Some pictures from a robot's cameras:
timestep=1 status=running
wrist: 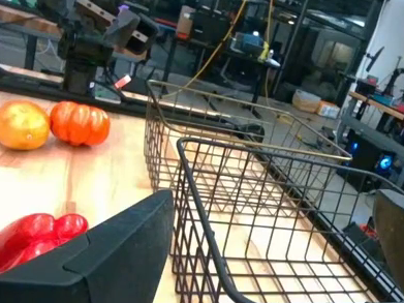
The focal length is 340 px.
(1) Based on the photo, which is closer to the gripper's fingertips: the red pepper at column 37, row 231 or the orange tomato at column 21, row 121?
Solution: red pepper
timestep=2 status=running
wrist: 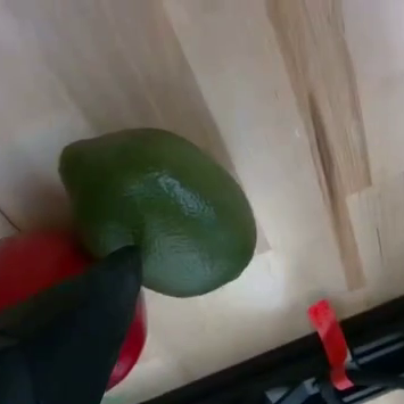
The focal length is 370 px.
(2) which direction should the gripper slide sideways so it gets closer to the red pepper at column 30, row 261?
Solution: left
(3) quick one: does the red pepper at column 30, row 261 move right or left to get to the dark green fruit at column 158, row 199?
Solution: right
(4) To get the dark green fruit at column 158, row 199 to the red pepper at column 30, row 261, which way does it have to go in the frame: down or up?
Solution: down
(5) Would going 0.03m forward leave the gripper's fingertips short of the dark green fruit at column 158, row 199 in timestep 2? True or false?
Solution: false
